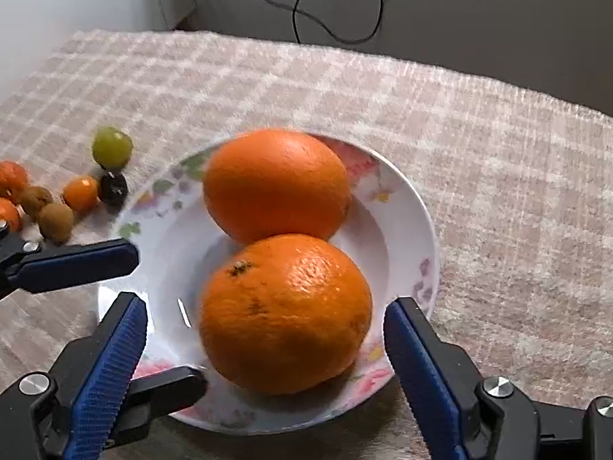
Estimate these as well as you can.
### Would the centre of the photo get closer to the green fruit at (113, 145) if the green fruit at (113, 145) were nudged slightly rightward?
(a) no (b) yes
(b) yes

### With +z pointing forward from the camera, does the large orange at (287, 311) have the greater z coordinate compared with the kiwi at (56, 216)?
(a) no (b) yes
(a) no

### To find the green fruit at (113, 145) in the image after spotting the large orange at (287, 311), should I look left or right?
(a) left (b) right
(a) left

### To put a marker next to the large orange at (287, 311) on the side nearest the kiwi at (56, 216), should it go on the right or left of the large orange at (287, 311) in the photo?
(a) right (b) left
(b) left

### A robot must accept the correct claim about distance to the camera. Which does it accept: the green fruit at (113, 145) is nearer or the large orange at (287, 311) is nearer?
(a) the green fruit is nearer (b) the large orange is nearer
(b) the large orange is nearer

